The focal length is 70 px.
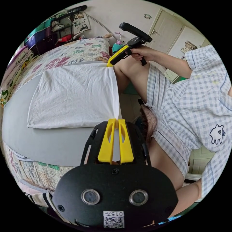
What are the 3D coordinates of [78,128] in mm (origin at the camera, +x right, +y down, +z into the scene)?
(-120, 34, 191)

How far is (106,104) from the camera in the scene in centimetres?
23.4

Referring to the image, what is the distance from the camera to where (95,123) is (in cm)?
20.3

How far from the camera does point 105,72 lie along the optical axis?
280 millimetres

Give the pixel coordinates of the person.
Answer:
(190, 106)

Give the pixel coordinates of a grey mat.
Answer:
[48,142]

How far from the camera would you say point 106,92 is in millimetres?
247

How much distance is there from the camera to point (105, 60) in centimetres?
39.5

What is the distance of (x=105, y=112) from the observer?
0.738 feet

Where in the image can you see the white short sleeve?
[72,94]

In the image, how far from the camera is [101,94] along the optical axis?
9.54 inches

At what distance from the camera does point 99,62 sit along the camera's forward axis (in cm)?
35.4

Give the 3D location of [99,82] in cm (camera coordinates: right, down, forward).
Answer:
(-7.1, -14.8, 25.7)
